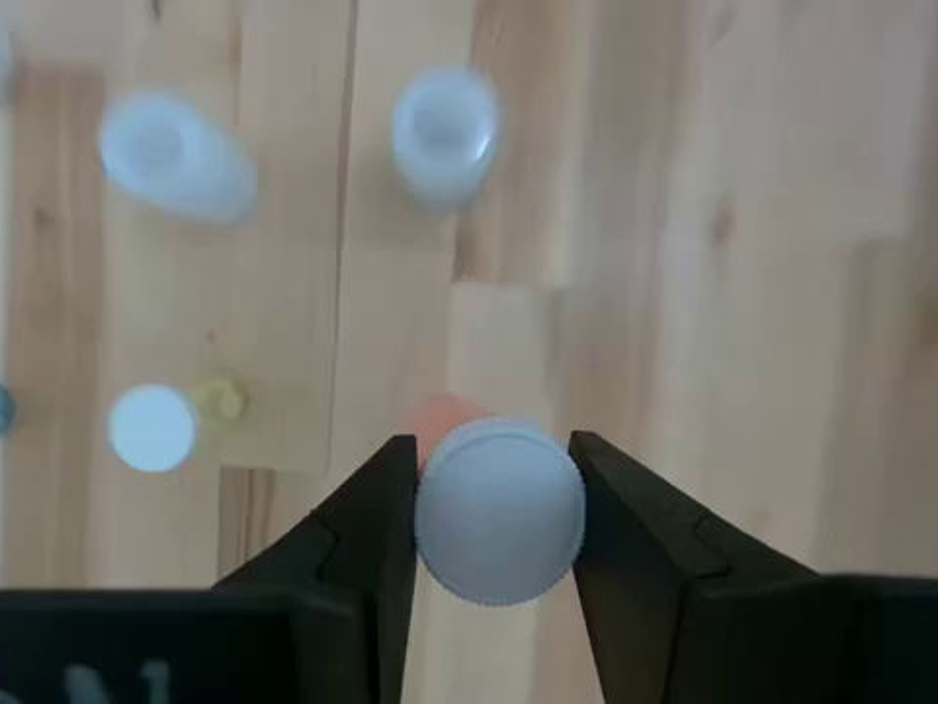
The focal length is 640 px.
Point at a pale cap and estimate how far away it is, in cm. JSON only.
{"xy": [501, 513], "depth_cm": 9.3}
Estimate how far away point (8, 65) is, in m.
0.240
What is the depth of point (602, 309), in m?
0.248
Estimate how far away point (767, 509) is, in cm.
25.2
